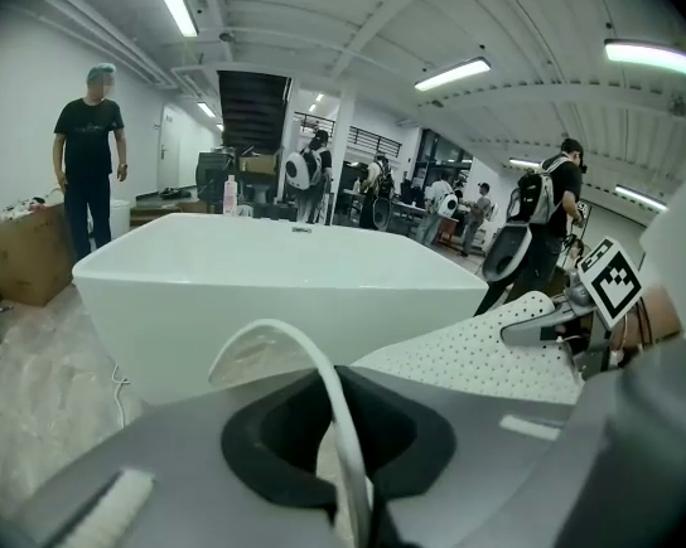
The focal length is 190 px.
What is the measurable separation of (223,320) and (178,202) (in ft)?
12.168

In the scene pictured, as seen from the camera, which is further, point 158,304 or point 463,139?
point 463,139

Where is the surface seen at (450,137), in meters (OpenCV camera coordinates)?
(2.816, -3.521, 3.972)

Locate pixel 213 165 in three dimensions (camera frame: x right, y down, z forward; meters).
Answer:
(-2.246, -1.922, 2.669)

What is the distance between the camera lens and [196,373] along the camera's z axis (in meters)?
0.501

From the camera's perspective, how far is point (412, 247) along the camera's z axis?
115.1 centimetres

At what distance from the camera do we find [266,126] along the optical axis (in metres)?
3.651

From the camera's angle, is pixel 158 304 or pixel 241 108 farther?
pixel 241 108

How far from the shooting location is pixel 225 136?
3.575 meters

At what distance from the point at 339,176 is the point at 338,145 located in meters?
0.591

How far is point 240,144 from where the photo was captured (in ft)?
12.683

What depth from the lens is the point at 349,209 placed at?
4031 millimetres

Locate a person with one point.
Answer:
(88, 158)

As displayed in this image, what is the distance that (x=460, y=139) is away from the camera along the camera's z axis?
157.35 inches

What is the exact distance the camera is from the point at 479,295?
77.1cm

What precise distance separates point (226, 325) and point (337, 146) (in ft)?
11.996

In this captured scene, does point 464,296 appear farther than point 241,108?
No

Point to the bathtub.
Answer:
[273, 290]

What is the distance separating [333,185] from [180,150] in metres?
4.446
